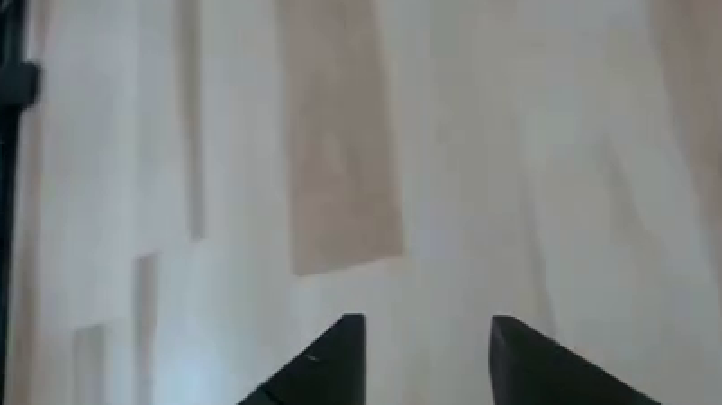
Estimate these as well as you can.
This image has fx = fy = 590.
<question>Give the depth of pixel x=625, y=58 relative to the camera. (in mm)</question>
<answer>Around 170 mm</answer>
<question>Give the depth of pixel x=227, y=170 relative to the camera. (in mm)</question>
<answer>Around 245 mm</answer>
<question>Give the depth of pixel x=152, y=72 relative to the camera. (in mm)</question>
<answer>Around 287 mm</answer>
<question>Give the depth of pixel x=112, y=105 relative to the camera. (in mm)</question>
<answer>Around 298 mm</answer>
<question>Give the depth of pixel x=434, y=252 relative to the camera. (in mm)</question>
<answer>Around 187 mm</answer>
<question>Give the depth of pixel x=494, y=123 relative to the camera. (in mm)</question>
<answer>Around 187 mm</answer>
